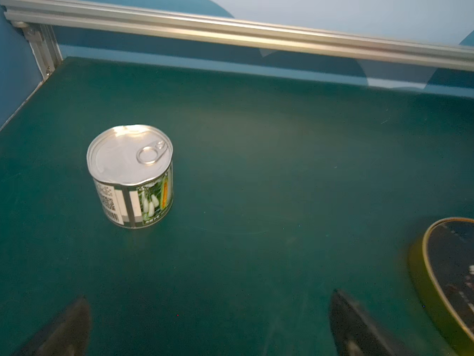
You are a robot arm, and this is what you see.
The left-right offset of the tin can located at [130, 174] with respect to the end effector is 2.4 inches left.
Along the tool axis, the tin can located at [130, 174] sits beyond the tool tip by 4.4 inches.
